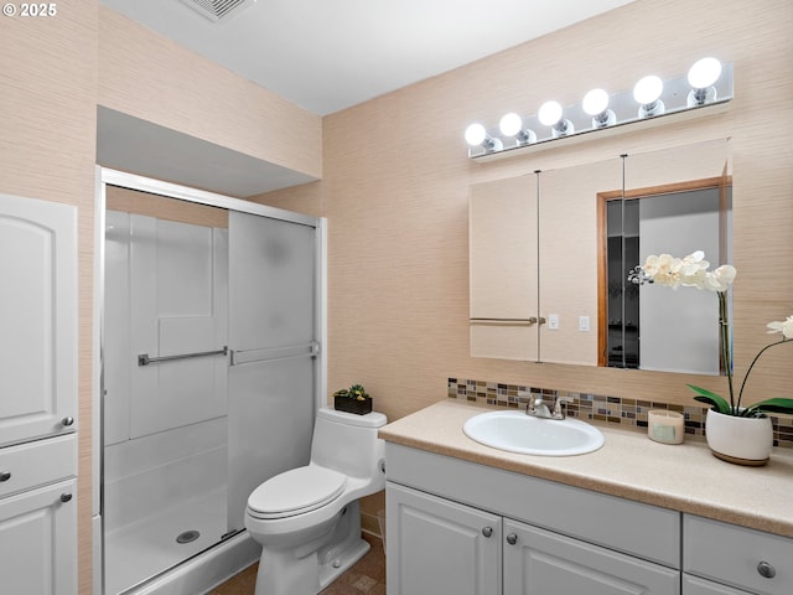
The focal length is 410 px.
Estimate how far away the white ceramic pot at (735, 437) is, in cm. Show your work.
Edge pixels: (705, 437), (773, 437)
Actual size ≈ 19.1 cm
Size in pixels = 773 - 705 = 68 px
Depth = focal length × actual size / size in pixels = 410 × 19.1 / 68 = 115.2 cm
